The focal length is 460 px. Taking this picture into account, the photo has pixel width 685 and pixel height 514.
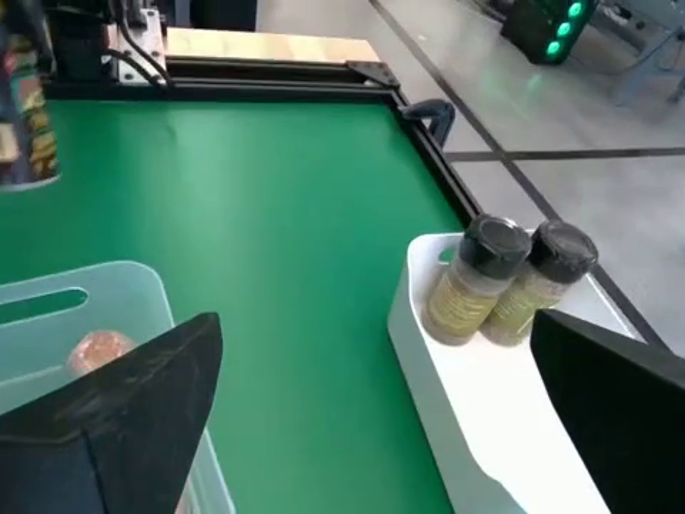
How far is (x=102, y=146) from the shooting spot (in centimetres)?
45.3

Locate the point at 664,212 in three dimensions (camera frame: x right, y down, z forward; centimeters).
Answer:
(153.7, -21.5, 224.1)

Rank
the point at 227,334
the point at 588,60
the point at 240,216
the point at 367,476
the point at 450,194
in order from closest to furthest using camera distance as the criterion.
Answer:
the point at 367,476
the point at 227,334
the point at 240,216
the point at 450,194
the point at 588,60

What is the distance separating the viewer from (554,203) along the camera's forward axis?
6.884 ft

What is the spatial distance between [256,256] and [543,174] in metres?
2.15

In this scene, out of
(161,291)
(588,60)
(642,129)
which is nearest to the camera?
(161,291)

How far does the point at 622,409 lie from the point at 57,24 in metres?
0.56

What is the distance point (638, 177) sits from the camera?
7.929ft

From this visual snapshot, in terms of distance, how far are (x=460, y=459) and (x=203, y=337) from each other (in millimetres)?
235

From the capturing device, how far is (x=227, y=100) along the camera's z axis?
550 mm

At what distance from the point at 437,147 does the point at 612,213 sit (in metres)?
1.95

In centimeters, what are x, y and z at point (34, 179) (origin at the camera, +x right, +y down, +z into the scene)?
(-19.2, -4.9, 28.1)

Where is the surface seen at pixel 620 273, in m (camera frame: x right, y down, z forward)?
(1.103, 0.065, 1.865)

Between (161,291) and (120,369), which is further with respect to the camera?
(161,291)

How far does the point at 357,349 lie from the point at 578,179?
7.487 ft

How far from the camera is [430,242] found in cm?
34.4

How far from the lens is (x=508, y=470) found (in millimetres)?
320

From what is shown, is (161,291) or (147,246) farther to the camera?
(147,246)

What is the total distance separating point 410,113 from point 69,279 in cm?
43.9

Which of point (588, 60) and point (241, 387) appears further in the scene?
point (588, 60)

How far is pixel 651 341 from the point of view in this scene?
1646mm

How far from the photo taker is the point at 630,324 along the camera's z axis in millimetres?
1679

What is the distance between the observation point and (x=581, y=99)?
9.633 feet
